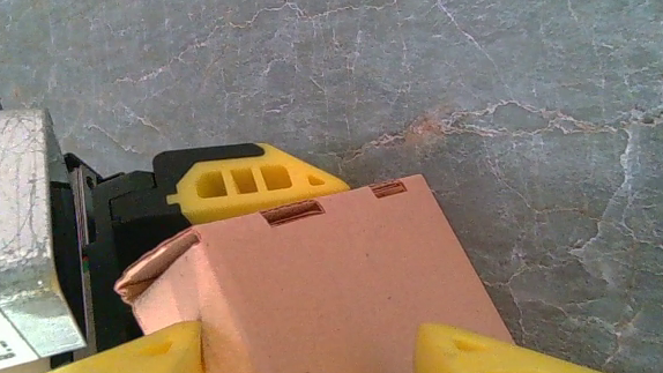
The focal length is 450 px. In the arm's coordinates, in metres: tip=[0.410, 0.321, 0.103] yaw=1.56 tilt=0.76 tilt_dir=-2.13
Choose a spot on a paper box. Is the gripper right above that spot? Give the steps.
Paper box: pixel (312, 293)
Spot straight below the gripper: (314, 343)
Error right in the picture ≈ -0.004 m
Error up in the picture ≈ 0.009 m
Picture right, in the arm's axes = (cos(yaw), sin(yaw)) = (cos(1.56), sin(1.56)) = (0.011, 1.000)
Picture up, in the arm's axes = (-sin(yaw), cos(yaw)) = (-1.000, 0.011)
Move = error right × picture right + error up × picture up = -0.004 × (0.011, 1.000) + 0.009 × (-1.000, 0.011) = (-0.009, -0.004) m
New position = tip + move = (0.410, 0.321) + (-0.009, -0.004) = (0.401, 0.317) m
Length of the move = √((-0.009)² + (-0.004)²) = 0.010 m
Lined up (within 0.02 m)? 0.010 < 0.02, so yes
